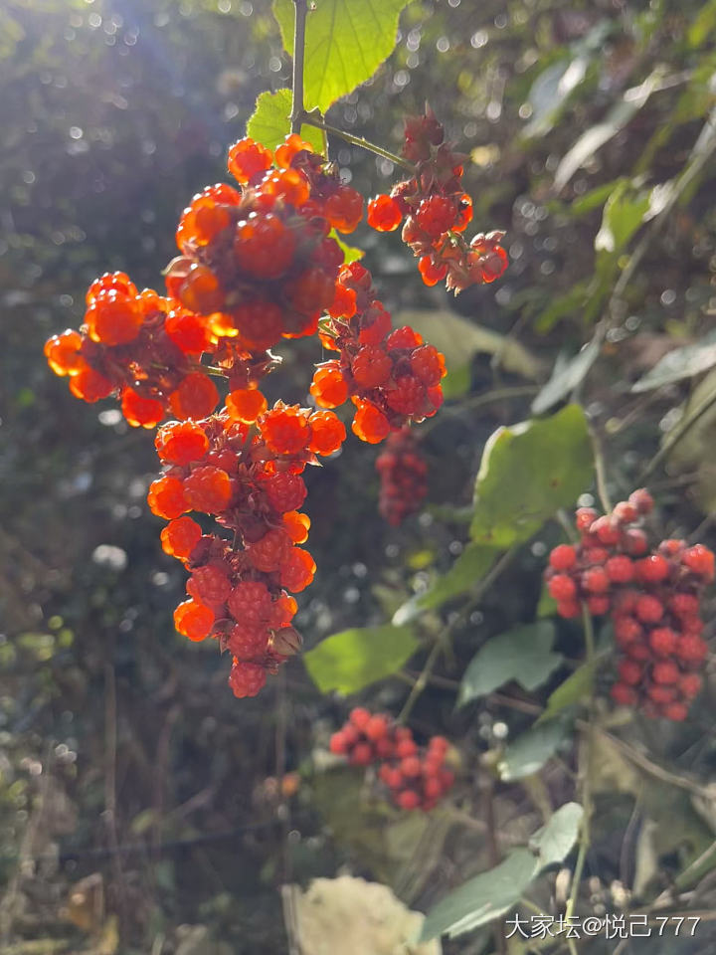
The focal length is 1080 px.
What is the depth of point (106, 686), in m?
0.466
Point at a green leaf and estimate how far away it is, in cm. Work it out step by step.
Position in the image: (467, 346)
Opposite edges: (394, 318), (539, 374)
Size in the image = √((539 - 394)² + (374 - 318)²) = 155 px
Real size ≈ 6.4 cm
Distance from the camera = focal length × real size / size in the image = 1080 × 6.4 / 155 = 44.6 cm
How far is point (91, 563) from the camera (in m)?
0.462
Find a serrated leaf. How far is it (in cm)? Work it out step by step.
Position in the image: (530, 477)
Opposite edges: (476, 541), (583, 411)
Size in the image = √((583 - 476)² + (541 - 411)²) = 168 px
Real size ≈ 5.2 cm
Distance from the camera = focal length × real size / size in the image = 1080 × 5.2 / 168 = 33.4 cm
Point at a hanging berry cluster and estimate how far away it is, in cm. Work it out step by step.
Position in the image: (228, 341)
Opposite edges: (232, 687), (268, 150)
Size in the image = √((268 - 232)² + (687 - 150)²) = 538 px
Real size ≈ 10.8 cm
Distance from the camera = focal length × real size / size in the image = 1080 × 10.8 / 538 = 21.7 cm
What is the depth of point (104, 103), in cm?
49.7
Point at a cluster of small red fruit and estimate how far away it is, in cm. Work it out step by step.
Position in the image: (437, 213)
Opposite edges: (407, 121), (466, 286)
Size in the image = √((466 - 407)² + (286 - 121)²) = 175 px
Real size ≈ 3.8 cm
Distance from the camera = focal length × real size / size in the image = 1080 × 3.8 / 175 = 23.5 cm
